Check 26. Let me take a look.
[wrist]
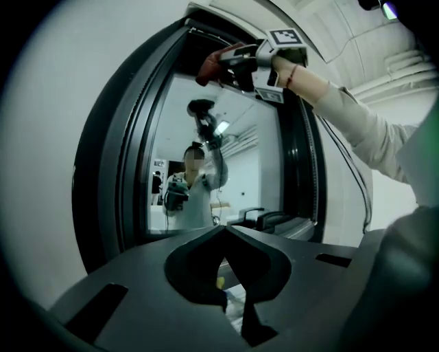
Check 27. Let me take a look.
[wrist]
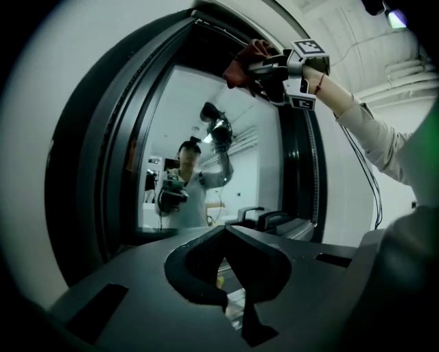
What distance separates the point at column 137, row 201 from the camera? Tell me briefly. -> Around 0.8 ft.
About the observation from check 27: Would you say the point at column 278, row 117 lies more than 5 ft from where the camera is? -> no
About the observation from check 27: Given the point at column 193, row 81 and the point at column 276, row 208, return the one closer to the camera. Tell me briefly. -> Closer: the point at column 276, row 208
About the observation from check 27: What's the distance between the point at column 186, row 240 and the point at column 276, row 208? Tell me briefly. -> About 2.1 ft.
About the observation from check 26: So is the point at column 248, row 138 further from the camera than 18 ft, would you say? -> no
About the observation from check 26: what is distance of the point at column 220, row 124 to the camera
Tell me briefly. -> 6.9 ft from the camera.
